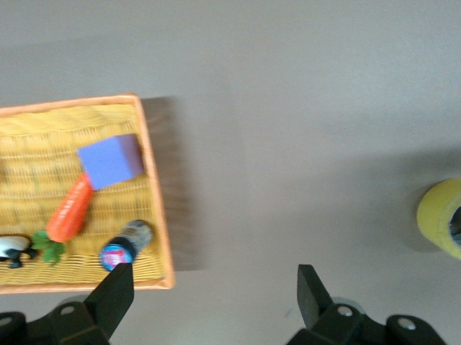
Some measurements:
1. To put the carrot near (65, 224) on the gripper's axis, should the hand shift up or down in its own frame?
down
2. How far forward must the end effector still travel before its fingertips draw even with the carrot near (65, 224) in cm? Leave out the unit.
26.7
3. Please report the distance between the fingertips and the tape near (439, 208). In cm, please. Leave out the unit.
36.3
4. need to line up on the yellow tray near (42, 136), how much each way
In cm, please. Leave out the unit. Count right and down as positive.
(-29.6, -10.1)
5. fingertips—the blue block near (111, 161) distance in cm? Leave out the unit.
27.4
